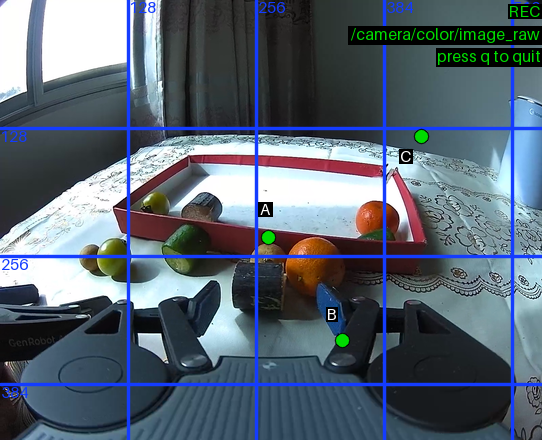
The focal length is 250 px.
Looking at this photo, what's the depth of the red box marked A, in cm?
20.2 cm

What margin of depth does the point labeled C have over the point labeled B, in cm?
88.7 cm

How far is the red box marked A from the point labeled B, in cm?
14.1 cm

